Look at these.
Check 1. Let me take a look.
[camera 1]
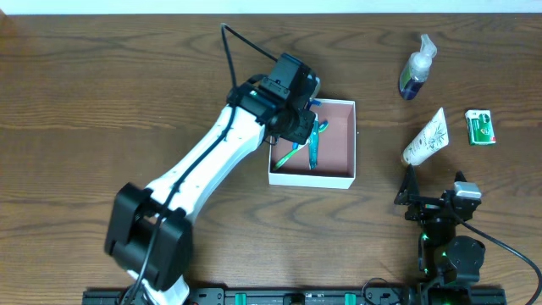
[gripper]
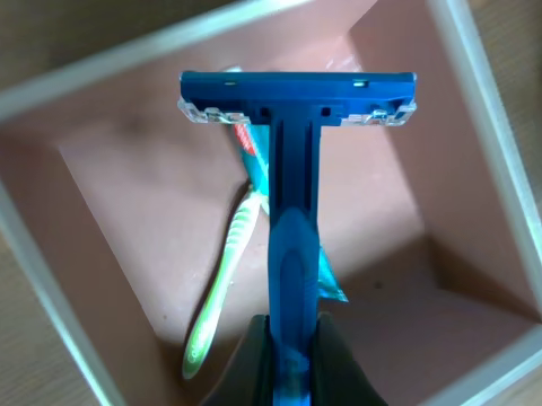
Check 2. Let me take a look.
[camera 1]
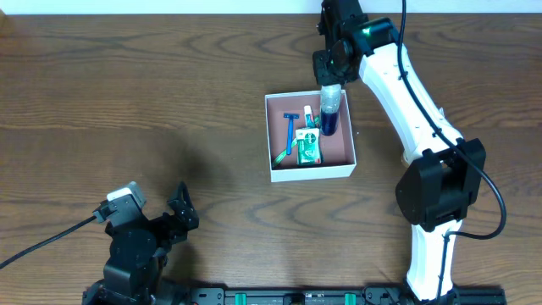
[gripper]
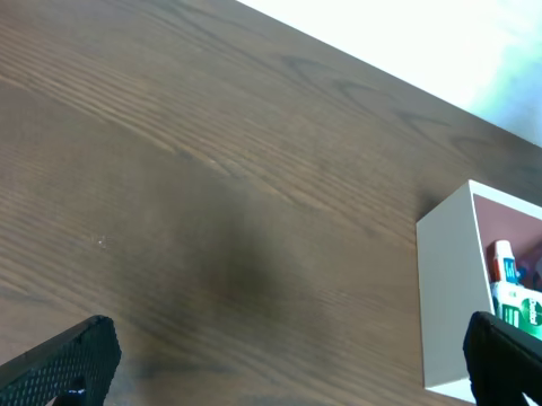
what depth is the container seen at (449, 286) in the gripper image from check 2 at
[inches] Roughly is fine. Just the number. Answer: 14
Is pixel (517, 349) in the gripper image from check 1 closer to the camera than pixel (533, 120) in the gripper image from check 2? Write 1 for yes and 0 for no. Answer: 1
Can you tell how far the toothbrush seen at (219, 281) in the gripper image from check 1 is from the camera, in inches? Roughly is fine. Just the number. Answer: 9
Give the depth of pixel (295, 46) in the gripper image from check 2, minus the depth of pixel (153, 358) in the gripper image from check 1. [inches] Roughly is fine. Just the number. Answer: 15
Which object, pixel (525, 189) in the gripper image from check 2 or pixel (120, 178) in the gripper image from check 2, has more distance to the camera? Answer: pixel (525, 189) in the gripper image from check 2
